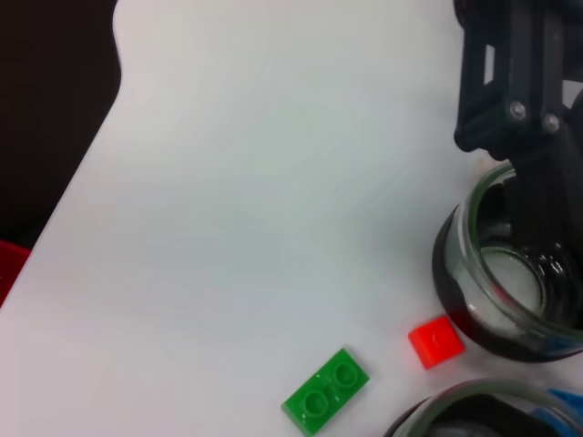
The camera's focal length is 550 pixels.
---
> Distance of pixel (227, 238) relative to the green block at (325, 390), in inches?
3.1 in
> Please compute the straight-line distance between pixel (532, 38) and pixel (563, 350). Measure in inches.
4.7 in
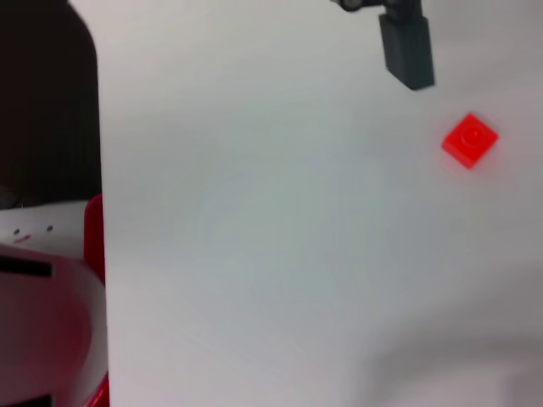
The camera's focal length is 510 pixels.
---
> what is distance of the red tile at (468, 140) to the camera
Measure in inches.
8.4 in
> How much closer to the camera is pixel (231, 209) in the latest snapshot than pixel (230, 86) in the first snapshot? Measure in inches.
1.8 in
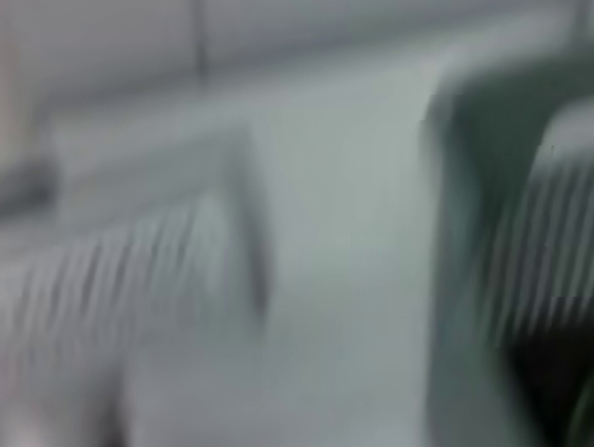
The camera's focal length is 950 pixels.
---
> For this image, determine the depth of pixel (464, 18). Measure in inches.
29.6 in
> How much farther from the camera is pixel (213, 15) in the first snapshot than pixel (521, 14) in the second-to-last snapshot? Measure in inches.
3.1 in
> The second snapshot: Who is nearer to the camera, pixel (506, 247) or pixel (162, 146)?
pixel (506, 247)
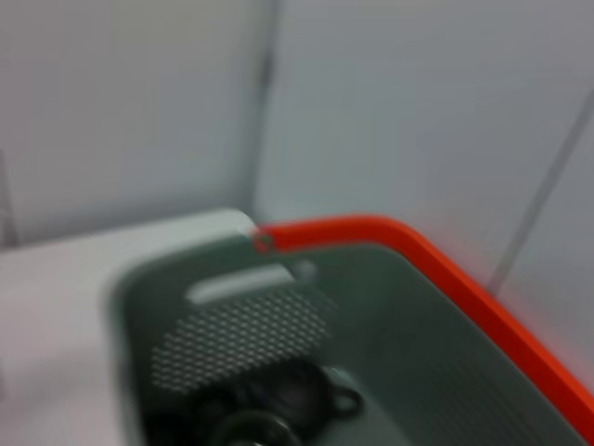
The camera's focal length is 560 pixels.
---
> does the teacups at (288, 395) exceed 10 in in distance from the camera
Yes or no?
yes
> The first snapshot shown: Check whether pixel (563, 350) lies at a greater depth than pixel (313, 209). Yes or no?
no
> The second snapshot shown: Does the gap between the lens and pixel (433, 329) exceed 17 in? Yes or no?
no
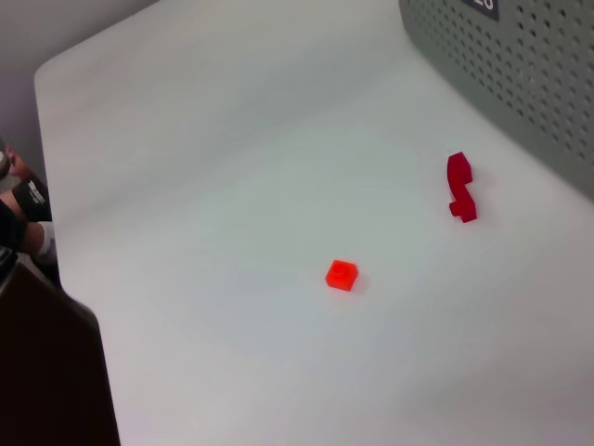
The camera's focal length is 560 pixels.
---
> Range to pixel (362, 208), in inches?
15.8 in
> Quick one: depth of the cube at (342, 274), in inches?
14.1 in
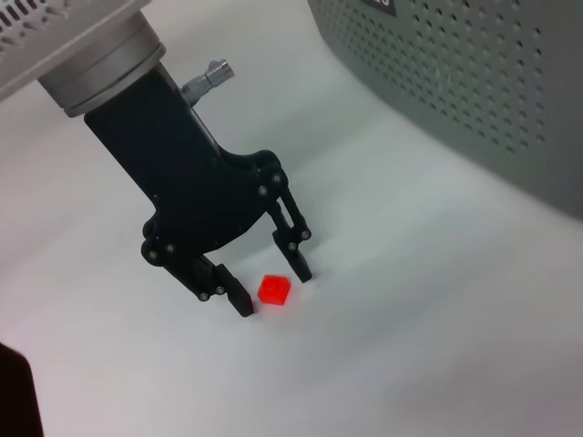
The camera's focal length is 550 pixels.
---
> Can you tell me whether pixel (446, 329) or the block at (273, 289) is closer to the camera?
pixel (446, 329)
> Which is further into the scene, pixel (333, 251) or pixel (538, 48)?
pixel (333, 251)
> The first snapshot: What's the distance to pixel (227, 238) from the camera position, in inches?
9.6 in
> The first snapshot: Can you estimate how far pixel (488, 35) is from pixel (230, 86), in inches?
5.9 in
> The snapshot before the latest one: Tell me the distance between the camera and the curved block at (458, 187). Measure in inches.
14.5 in
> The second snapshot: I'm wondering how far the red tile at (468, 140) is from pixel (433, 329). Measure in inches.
3.1 in
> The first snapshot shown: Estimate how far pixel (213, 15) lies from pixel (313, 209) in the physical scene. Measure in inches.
5.1 in
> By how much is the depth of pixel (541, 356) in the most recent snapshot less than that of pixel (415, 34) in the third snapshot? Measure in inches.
18.4 in
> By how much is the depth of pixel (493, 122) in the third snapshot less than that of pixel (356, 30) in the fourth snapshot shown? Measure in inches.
5.1 in
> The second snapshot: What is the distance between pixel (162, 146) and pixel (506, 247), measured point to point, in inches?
6.3 in
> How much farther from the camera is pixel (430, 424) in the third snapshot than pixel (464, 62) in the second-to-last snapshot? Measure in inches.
3.8 in
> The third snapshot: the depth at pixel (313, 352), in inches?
21.0 in
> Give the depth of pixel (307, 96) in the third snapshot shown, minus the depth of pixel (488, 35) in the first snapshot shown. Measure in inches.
20.1 in
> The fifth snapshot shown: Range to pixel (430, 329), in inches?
12.9 in
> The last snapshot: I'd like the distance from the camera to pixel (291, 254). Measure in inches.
12.8 in
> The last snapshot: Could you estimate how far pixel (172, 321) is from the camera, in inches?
14.4 in
